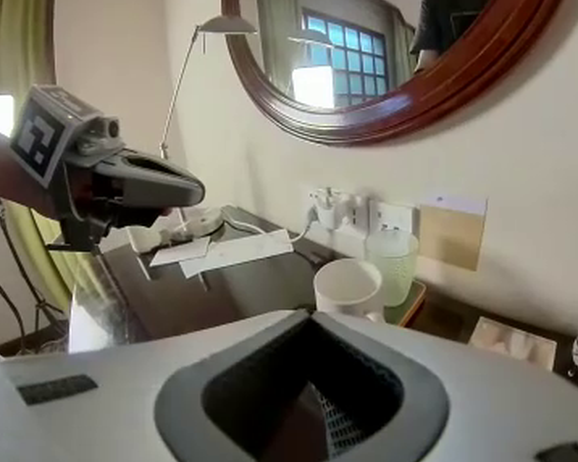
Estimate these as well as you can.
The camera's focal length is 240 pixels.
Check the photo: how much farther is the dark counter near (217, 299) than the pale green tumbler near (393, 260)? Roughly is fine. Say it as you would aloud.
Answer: Seven inches.
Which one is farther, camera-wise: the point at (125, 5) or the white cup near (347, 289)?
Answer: The point at (125, 5).
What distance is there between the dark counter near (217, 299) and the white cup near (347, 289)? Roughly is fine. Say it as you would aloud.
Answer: Ten inches.
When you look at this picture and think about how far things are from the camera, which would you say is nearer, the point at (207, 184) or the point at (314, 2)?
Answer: The point at (314, 2).
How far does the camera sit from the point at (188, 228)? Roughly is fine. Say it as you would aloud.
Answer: Twenty-nine inches.
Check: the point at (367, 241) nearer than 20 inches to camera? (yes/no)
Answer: Yes.
